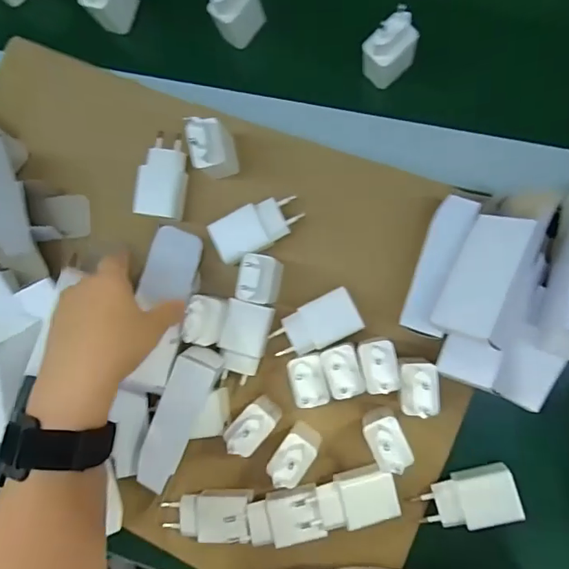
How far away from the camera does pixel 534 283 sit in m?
0.360

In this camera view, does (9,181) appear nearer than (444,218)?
No

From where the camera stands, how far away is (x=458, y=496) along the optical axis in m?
0.381

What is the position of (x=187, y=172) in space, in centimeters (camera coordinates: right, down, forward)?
(-8.9, -10.3, 44.1)

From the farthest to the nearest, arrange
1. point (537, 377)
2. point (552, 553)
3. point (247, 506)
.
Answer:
point (552, 553) → point (247, 506) → point (537, 377)

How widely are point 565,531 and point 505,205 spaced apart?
0.336 meters

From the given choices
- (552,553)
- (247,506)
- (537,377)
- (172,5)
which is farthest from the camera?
(172,5)

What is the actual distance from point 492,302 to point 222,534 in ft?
0.952

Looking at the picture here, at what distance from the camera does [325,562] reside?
0.419 m

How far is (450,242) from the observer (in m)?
0.362

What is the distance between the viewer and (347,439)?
42.1cm

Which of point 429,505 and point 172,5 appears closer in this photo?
point 429,505

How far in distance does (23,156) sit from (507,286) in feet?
1.476

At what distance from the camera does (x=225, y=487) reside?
431mm

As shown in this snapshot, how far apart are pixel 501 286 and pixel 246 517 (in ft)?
0.901

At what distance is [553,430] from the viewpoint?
1.617ft

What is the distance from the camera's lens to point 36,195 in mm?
444

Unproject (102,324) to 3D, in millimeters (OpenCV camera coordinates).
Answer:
(-115, 26, 302)

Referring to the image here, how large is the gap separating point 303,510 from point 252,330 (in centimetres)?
15.4

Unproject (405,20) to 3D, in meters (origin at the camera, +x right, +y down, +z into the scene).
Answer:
(0.096, -0.209, 0.377)

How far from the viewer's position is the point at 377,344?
37.1 centimetres

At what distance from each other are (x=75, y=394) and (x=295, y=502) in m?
0.201

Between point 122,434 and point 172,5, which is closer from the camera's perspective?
point 122,434
